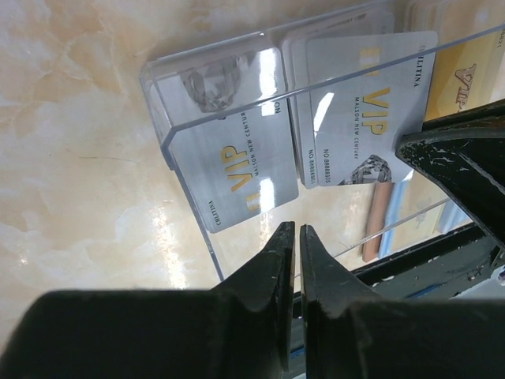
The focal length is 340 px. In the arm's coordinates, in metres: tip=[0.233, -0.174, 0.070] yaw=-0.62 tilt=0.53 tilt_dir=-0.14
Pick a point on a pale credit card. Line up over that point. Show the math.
Pale credit card: at (369, 108)
Spot straight below the gripper: (259, 185)
Gap right in the image ≈ 0.052 m
Gap up in the image ≈ 0.039 m
Image right, in the arm's axes = (cos(yaw), sin(yaw)) = (cos(-0.62), sin(-0.62)) = (0.814, -0.581)
Image up, in the arm's axes = (-sin(yaw), cos(yaw)) = (0.581, 0.814)
Move = gap right × image right + gap up × image up = 0.052 × (0.814, -0.581) + 0.039 × (0.581, 0.814) = (0.065, 0.002) m
New position = tip + move = (0.233, -0.174) + (0.065, 0.002) = (0.298, -0.172) m
Distance to move = √(0.065² + 0.002²) = 0.065 m
Lined up already (within 0.02 m)? 0.065 ≥ 0.02, so no
